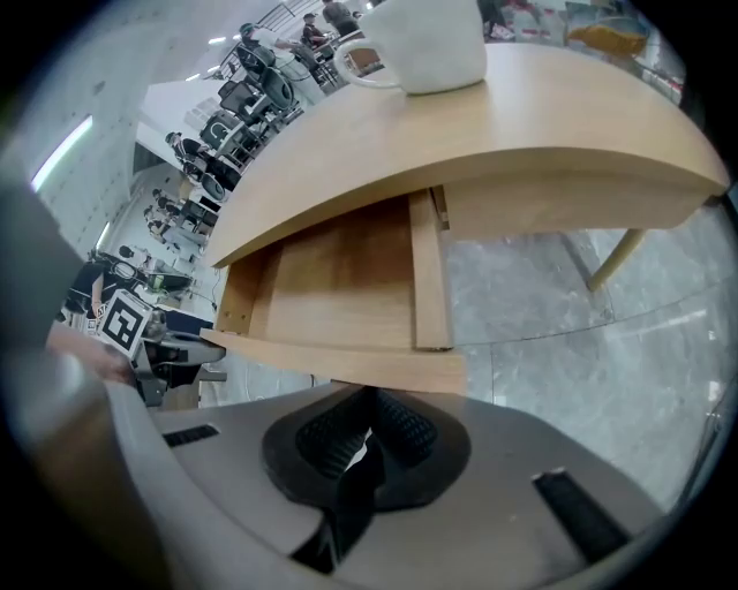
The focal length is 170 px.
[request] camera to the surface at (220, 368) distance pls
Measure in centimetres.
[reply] 107 cm
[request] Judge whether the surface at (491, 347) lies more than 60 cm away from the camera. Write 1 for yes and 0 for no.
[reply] 0
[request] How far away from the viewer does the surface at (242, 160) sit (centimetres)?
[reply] 257 cm
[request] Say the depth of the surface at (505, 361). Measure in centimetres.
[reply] 38 cm
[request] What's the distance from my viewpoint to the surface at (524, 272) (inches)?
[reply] 17 in
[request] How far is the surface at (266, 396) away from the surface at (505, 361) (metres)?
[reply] 1.03 m
